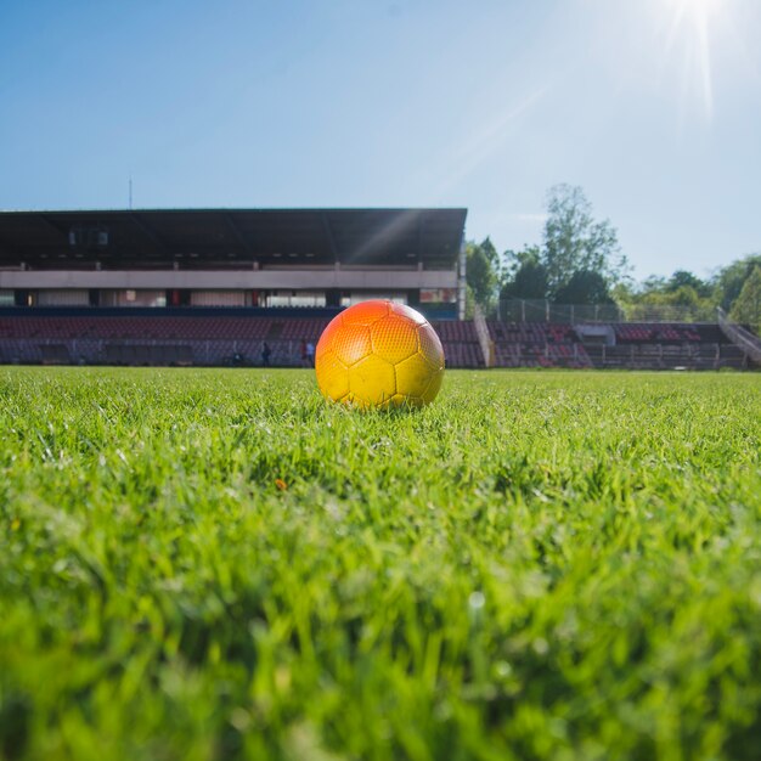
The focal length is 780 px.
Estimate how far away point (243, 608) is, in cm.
100.3
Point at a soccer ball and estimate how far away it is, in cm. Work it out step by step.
Location: (379, 356)
Edge pixels: (316, 353), (443, 361)
Size in pixels = √((443 − 316)² + (361 − 353)²) = 127 px
Physical size ≈ 22.0 cm
Depth = focal length × physical size / size in pixels = 780 × 22.0 / 127 = 135.1 cm
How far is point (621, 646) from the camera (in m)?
0.986
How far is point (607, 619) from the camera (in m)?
0.996
